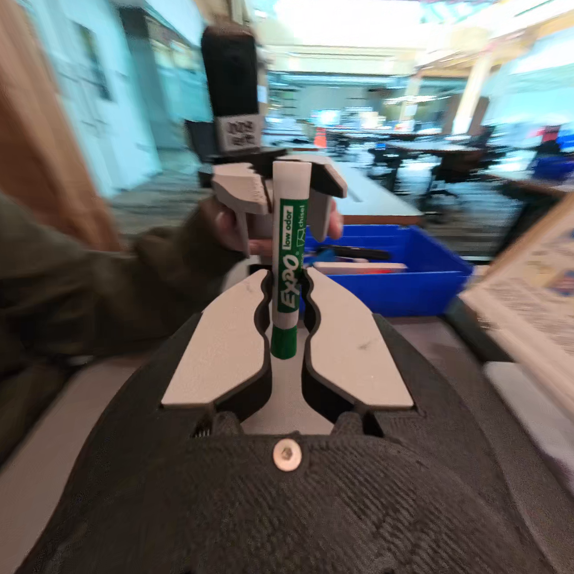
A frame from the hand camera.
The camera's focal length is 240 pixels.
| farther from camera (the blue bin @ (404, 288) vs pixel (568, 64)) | pixel (568, 64) |
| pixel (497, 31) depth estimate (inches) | 174 |
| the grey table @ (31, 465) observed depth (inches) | 10 |
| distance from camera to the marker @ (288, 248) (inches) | 5 |
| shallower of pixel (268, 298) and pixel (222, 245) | pixel (268, 298) |
